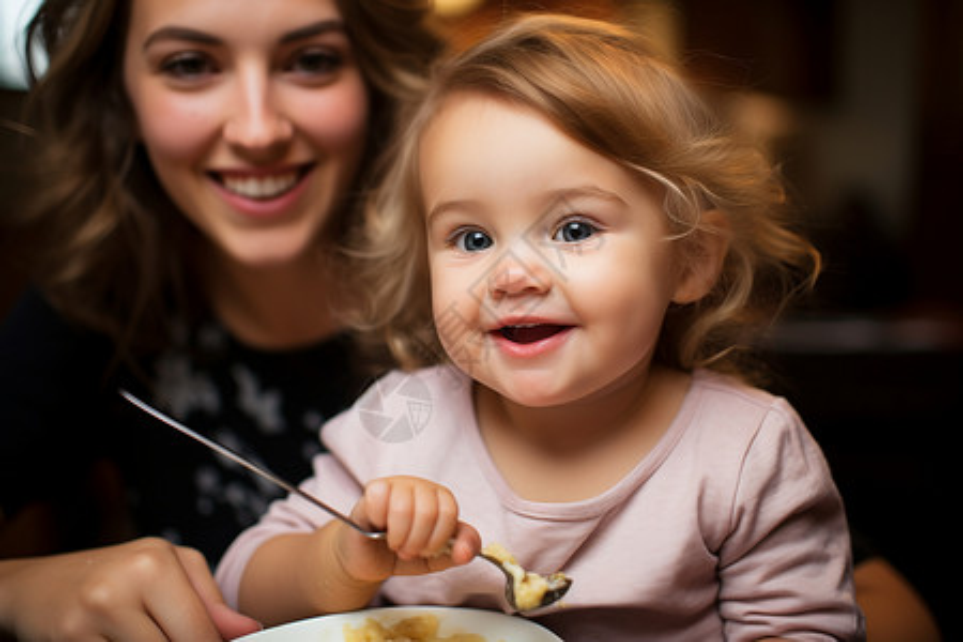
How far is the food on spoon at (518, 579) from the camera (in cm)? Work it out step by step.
Opposite edges: (479, 554), (567, 591)
Real span across the view ≈ 4.6 cm
Span in the image = √((567 - 479)² + (591 - 554)²) = 95 px
Focal length ≈ 930 px
Depth = focal length · real span / span in the image = 930 · 4.6 / 95 = 45.0 cm
